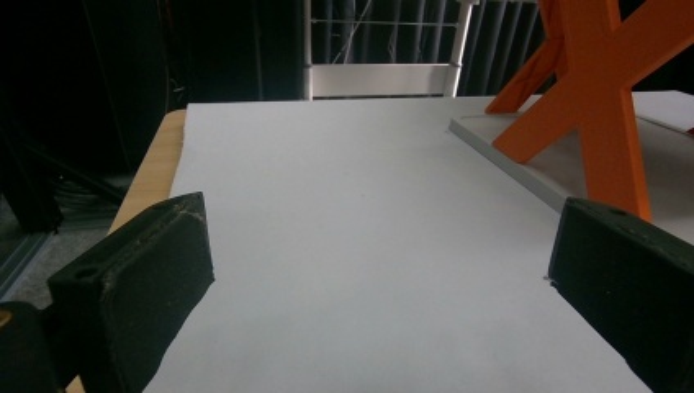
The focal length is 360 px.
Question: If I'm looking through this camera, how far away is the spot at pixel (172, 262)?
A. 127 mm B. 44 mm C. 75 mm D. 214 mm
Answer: C.

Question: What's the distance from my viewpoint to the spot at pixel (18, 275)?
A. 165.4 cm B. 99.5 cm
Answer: B.

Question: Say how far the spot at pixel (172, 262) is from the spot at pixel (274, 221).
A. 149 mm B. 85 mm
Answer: A.

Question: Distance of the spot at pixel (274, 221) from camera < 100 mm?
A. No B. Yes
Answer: A.

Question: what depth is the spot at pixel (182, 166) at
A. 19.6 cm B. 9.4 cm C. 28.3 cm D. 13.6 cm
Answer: C.

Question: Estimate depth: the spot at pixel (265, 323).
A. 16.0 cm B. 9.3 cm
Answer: A.

